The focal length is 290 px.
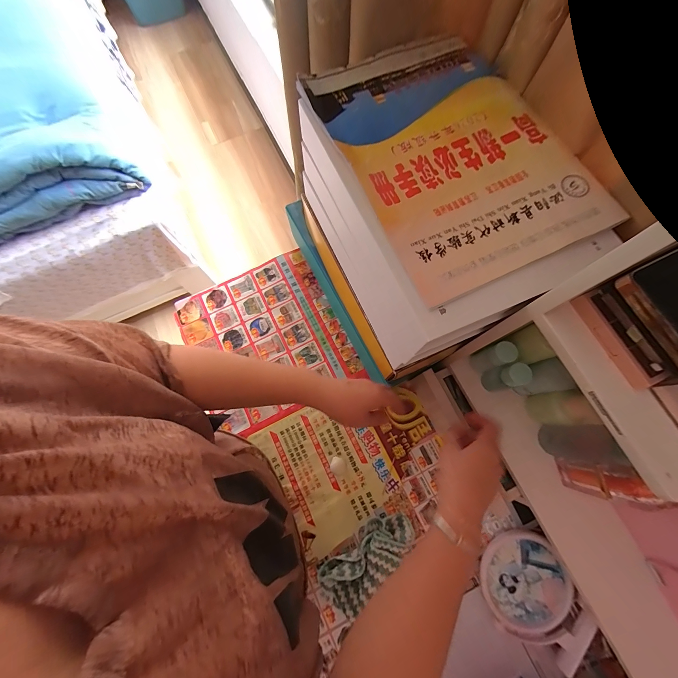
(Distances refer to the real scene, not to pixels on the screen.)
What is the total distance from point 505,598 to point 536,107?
1.973 ft

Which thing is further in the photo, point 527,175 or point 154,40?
point 154,40

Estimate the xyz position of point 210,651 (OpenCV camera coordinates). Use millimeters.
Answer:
(-67, 163, 153)

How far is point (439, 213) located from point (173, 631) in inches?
13.18

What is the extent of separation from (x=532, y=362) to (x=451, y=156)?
0.263 m

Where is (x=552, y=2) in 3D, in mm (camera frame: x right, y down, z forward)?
(171, -269, 236)

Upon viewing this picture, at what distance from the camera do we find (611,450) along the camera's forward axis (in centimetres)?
30.6

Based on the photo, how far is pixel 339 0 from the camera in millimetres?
296

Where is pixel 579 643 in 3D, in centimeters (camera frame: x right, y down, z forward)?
(31.3, 39.7, 38.4)

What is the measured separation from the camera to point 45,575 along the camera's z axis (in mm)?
125

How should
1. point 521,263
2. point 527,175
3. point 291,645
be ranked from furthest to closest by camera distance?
point 527,175 → point 521,263 → point 291,645

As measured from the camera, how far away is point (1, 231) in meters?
0.770

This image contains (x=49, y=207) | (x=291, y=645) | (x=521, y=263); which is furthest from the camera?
(x=49, y=207)

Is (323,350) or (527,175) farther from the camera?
(323,350)

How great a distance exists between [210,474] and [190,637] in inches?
3.80

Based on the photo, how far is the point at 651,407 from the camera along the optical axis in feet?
0.682

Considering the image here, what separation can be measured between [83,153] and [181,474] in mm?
872

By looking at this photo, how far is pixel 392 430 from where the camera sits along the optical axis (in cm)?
49.4

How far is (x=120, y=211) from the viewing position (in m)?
0.853

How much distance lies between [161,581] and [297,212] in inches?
19.55

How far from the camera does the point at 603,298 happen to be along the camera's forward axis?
218 millimetres

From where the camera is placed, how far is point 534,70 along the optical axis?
277 mm

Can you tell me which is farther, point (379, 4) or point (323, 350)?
point (323, 350)
